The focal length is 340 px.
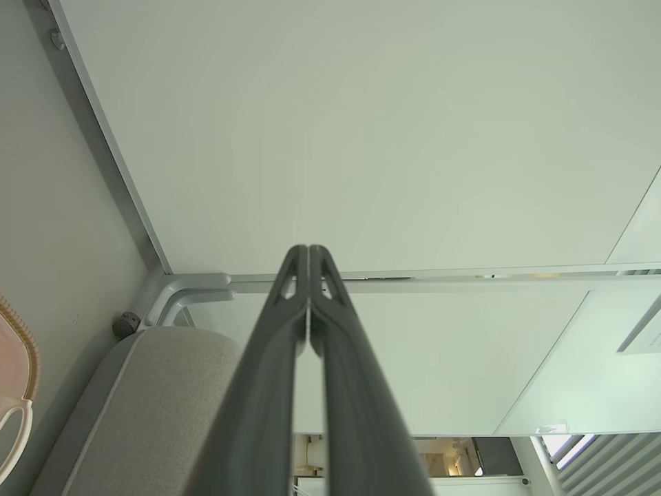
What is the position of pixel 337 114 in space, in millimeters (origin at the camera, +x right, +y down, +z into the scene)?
(14, -253, 638)

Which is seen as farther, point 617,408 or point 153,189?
point 617,408

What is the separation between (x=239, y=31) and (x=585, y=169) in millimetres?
729

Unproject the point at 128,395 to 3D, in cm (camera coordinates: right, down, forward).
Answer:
(-36.1, 26.5, 57.2)

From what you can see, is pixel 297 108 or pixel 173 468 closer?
pixel 173 468

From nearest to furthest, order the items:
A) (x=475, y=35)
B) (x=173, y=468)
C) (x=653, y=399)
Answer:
(x=173, y=468) → (x=475, y=35) → (x=653, y=399)

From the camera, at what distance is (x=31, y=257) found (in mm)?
525

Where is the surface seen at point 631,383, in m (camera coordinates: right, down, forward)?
(1.045, 0.471, 1.232)

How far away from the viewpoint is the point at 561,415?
1381 mm

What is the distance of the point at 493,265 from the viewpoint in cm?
90.5

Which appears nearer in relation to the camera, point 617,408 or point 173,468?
point 173,468

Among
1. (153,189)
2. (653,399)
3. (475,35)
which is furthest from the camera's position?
(653,399)

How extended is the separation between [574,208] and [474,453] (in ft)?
14.618

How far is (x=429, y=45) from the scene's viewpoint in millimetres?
566

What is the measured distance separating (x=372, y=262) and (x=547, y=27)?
575mm

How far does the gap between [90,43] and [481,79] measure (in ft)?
2.263

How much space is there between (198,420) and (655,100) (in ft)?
3.268

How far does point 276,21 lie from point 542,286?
0.898 m

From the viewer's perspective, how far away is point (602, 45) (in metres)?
0.569

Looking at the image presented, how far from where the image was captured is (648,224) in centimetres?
82.5

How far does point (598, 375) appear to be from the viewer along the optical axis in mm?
1208

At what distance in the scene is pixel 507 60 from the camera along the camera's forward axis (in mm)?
583

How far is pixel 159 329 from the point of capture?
705mm
